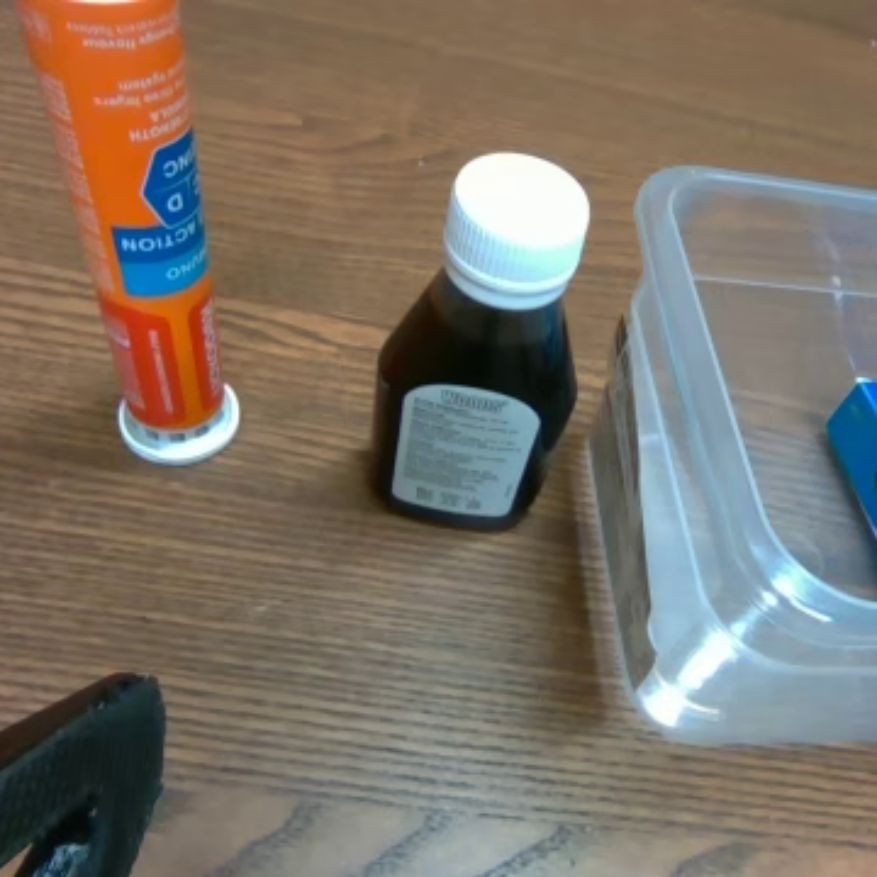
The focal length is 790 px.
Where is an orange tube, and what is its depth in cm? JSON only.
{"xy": [140, 208], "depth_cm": 16.6}
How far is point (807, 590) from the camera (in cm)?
13.7
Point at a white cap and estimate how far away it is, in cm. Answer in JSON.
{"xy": [517, 225], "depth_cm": 15.9}
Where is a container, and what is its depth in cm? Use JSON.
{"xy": [707, 486], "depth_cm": 15.2}
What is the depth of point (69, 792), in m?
0.077
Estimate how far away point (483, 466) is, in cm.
21.3
